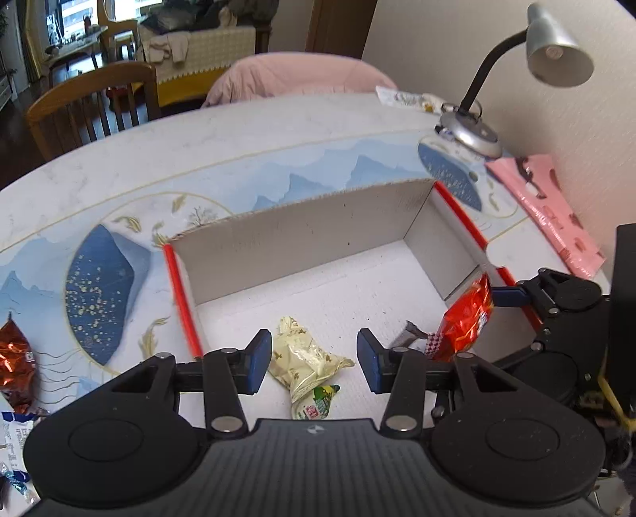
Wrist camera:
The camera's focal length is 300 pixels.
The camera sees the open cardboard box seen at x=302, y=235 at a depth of 280 mm.
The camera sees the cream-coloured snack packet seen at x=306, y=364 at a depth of 231 mm.
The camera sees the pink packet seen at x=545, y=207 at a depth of 505 mm.
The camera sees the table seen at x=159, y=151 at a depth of 411 mm.
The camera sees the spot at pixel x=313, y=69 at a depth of 653 mm.
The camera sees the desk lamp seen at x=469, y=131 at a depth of 577 mm.
